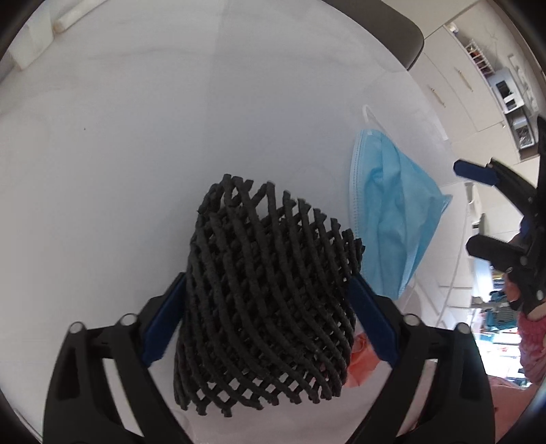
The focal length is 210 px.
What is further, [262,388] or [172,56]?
[172,56]

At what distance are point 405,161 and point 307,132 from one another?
0.09 meters

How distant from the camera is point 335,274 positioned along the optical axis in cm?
10.4

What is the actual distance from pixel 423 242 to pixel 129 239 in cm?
19.7

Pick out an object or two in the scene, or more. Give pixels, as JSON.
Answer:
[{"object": "black net", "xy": [270, 294]}]

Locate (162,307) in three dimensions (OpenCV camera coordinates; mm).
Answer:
(-46, 36, 77)

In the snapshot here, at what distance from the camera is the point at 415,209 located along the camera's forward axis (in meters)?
0.12

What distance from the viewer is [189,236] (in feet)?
0.40

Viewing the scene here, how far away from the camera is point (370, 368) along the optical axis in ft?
0.42

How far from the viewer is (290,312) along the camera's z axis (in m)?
0.09

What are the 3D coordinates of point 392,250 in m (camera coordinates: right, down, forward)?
(0.094, 0.021, 0.140)

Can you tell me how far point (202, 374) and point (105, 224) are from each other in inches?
4.17

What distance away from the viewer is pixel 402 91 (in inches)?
9.34

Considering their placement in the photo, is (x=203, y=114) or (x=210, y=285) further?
(x=203, y=114)

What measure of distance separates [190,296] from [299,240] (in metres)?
0.06

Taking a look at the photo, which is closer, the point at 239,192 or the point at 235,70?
the point at 239,192

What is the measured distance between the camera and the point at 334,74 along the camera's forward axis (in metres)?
0.19

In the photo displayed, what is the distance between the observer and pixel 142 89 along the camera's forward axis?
12.1cm
